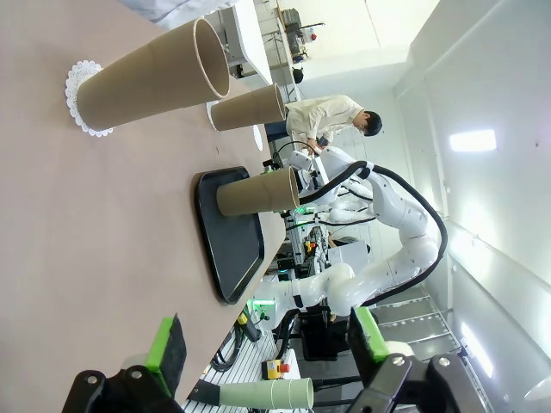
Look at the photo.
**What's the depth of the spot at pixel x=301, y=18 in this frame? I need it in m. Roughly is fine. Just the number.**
4.2

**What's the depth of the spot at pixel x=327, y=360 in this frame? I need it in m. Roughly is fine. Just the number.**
3.4

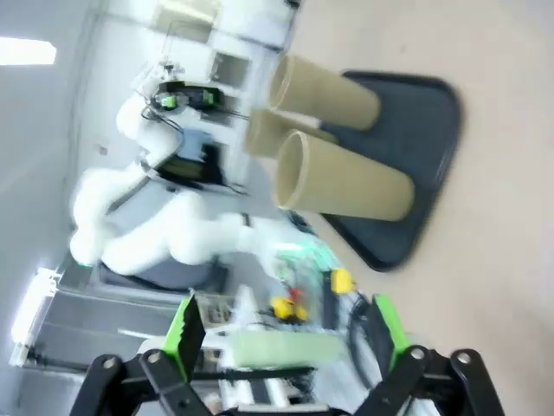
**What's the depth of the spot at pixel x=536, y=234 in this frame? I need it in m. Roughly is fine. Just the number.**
0.2

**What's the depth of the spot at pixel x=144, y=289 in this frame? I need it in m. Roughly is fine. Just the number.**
4.6

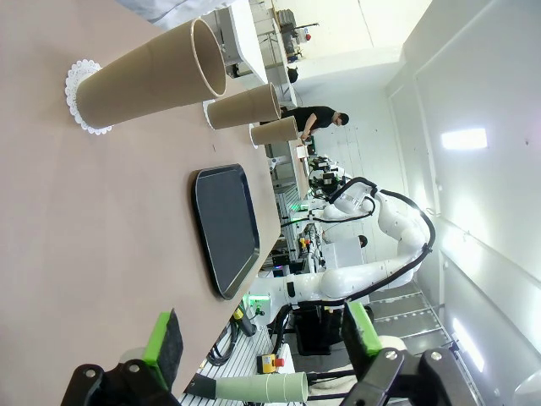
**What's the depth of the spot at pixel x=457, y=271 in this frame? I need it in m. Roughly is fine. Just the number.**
3.2

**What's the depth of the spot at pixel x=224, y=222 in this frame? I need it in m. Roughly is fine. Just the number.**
0.7

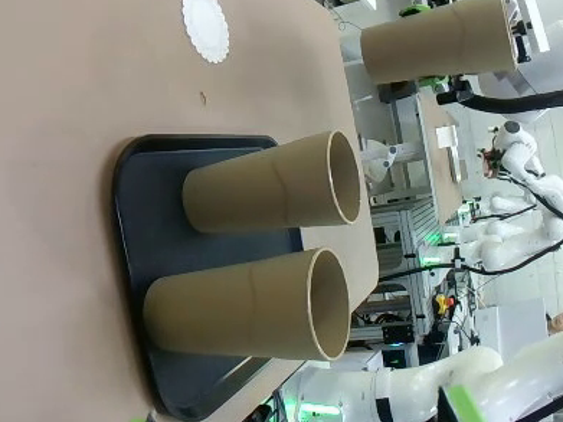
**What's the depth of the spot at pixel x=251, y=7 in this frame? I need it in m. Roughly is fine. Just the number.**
0.7

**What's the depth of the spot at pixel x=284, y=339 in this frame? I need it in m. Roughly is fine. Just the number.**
0.4

